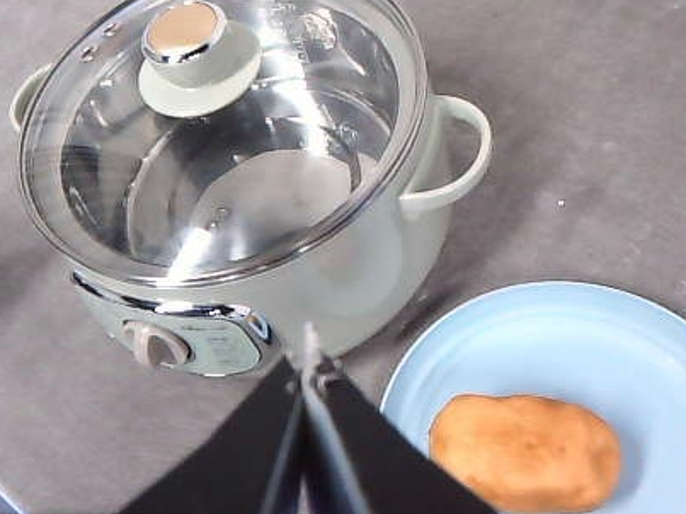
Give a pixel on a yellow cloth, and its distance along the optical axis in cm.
not in this picture

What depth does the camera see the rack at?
no rack in this image

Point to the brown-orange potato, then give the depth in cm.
(526, 453), 37 cm

